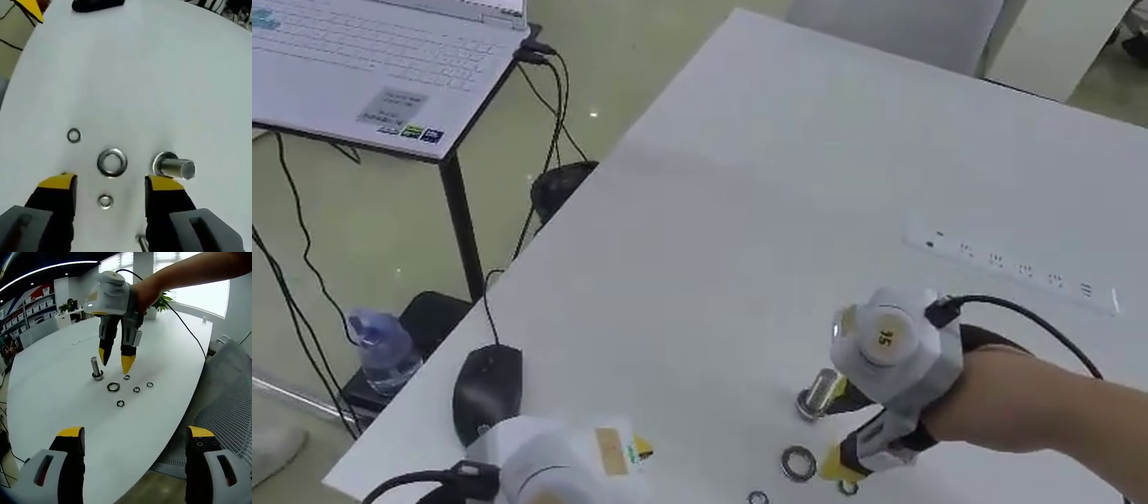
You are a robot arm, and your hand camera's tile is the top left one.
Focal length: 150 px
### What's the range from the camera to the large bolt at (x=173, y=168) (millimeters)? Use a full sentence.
The large bolt at (x=173, y=168) sits 120 millimeters from the camera.

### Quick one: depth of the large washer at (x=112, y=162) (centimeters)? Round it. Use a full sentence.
From where the picture was taken, the large washer at (x=112, y=162) is about 17 centimeters away.

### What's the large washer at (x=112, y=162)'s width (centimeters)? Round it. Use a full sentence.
The width across the large washer at (x=112, y=162) works out to 4 centimeters.

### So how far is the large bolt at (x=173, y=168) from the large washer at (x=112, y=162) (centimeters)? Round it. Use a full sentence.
A straight line from the large bolt at (x=173, y=168) to the large washer at (x=112, y=162) would be 8 centimeters long.

